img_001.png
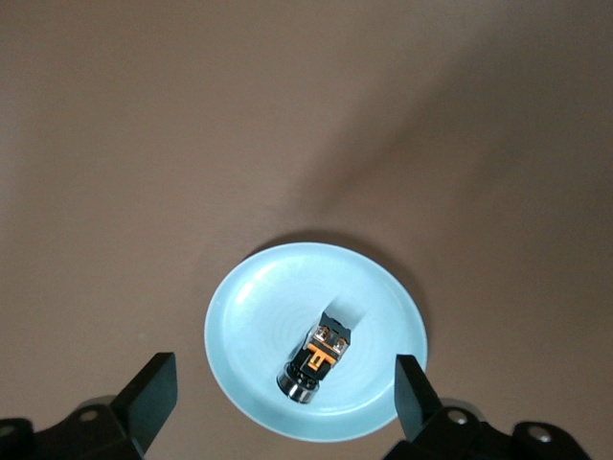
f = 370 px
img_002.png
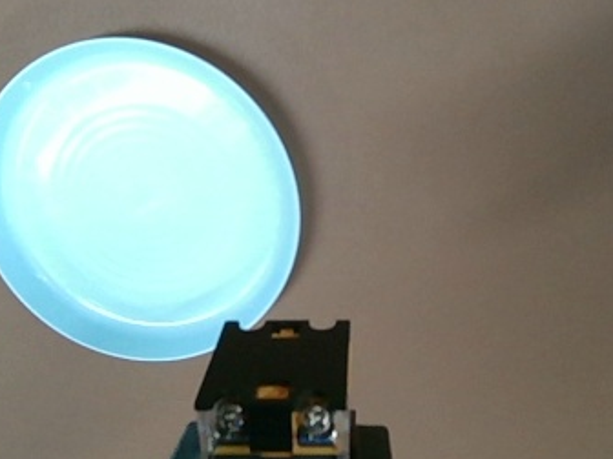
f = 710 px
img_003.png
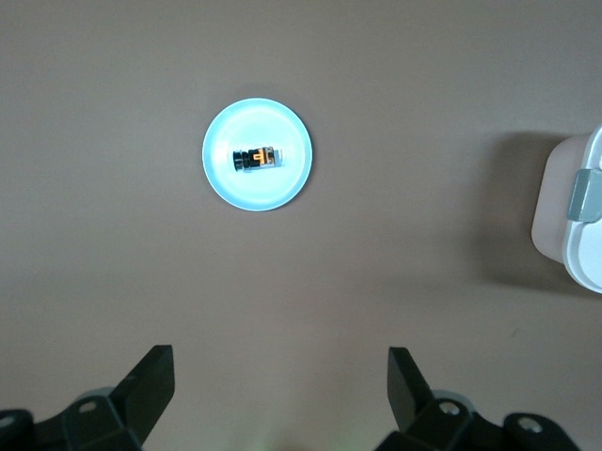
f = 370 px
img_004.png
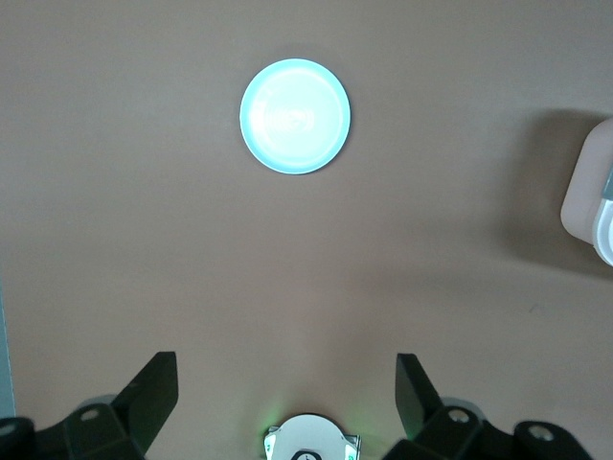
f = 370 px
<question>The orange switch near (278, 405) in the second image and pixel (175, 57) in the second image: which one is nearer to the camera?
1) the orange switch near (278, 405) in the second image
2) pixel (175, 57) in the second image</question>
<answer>1) the orange switch near (278, 405) in the second image</answer>
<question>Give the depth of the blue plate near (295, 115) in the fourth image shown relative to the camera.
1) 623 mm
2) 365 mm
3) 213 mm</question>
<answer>1) 623 mm</answer>
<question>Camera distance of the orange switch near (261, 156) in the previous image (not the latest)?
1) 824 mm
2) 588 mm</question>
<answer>2) 588 mm</answer>
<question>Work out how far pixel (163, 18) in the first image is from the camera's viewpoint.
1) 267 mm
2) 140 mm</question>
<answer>1) 267 mm</answer>
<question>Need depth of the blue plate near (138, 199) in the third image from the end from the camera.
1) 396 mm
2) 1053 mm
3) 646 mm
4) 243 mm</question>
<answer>1) 396 mm</answer>
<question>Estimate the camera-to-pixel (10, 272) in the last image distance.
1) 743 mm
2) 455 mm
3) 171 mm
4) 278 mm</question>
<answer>1) 743 mm</answer>
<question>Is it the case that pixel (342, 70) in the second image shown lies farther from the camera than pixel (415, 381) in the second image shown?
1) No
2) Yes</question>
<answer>1) No</answer>
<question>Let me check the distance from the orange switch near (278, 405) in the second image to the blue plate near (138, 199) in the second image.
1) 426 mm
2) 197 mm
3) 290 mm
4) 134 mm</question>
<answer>3) 290 mm</answer>
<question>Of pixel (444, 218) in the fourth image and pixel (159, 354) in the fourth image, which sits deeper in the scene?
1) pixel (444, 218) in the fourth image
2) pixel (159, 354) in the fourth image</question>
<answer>1) pixel (444, 218) in the fourth image</answer>
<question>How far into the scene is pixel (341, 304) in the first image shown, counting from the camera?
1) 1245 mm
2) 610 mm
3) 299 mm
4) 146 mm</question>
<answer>3) 299 mm</answer>
